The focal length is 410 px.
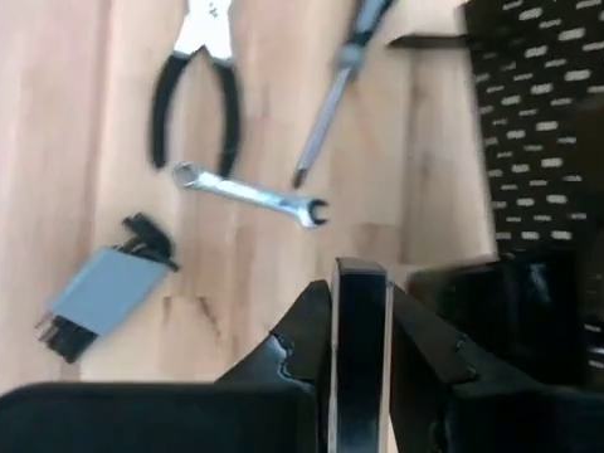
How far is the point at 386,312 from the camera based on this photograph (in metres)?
0.085

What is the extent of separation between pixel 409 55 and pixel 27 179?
29.5 centimetres

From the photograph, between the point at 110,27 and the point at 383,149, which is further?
the point at 383,149

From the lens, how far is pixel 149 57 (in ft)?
0.892

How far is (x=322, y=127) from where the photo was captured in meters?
0.310

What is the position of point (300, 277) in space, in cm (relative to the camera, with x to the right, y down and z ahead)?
(-0.1, 3.8, 30.1)

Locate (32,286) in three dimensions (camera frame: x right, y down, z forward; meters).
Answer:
(-0.163, 0.036, 0.248)

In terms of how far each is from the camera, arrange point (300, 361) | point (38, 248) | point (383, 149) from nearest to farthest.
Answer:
point (300, 361), point (38, 248), point (383, 149)

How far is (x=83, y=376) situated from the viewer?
256mm

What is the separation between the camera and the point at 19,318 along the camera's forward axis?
246 mm

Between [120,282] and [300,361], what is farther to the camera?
[120,282]

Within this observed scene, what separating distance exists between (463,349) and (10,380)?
27.6cm

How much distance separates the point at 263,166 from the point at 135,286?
0.118 m

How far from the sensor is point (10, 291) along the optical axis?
0.802 ft

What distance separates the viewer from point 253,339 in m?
0.289

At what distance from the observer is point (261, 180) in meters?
0.294

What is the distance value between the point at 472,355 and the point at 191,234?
0.237m
